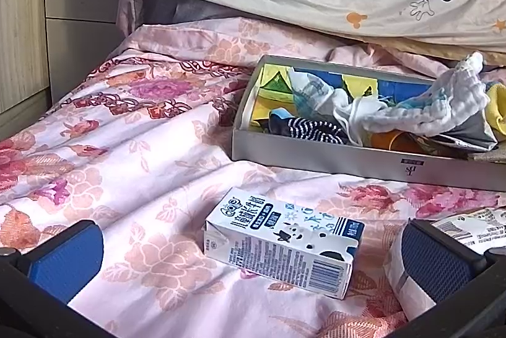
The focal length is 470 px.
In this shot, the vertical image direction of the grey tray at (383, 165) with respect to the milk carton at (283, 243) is up.
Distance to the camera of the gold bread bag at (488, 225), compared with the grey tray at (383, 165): closer.
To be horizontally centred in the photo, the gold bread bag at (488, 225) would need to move left.
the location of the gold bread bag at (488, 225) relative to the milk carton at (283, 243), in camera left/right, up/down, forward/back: 15.3cm to the right, 1.0cm up and 1.9cm back
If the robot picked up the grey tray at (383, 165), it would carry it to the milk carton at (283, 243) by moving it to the left in the frame.
